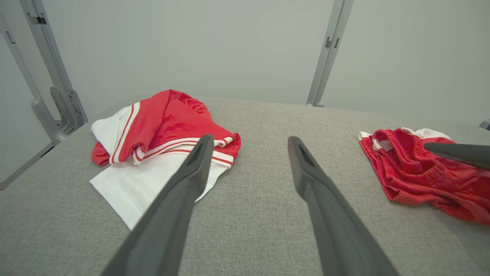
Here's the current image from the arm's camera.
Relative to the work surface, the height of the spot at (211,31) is 3.2 in.
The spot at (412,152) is 1.2 in above the work surface.
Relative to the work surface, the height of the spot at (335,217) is 5.5 in.
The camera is 7.7 in above the work surface.
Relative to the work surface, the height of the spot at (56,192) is 0.0 in.
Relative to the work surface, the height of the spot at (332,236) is 5.4 in.
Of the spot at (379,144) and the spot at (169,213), the spot at (379,144) is lower.
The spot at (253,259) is 0.0 in above the work surface.
